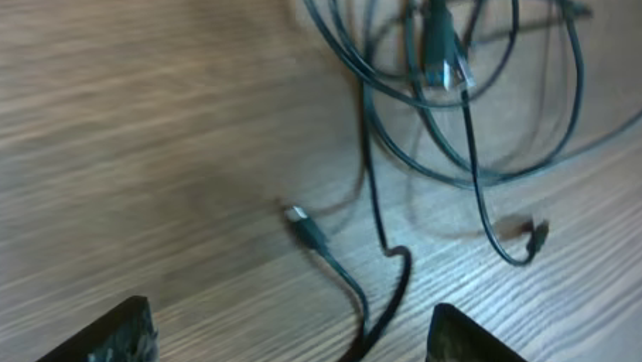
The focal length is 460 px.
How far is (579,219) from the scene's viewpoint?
1.129 ft

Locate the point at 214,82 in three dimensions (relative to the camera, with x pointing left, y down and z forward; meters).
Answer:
(0.044, -0.040, 0.184)

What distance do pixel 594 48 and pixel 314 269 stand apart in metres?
0.262

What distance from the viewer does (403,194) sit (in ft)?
0.814

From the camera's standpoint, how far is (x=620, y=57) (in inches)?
13.75

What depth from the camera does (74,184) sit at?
0.161 meters

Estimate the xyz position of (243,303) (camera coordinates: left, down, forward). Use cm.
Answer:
(3.5, 5.4, 20.5)

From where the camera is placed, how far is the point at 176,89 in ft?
0.579

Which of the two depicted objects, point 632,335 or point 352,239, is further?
point 632,335

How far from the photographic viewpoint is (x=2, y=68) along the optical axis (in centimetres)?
14.5

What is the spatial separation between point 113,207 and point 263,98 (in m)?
0.075

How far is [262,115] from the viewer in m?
0.198

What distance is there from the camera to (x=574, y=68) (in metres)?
0.319

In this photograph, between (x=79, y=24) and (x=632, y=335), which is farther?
(x=632, y=335)

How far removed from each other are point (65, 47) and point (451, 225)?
0.215m

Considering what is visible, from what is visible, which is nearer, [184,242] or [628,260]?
[184,242]

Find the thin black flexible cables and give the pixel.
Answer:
(437, 54)
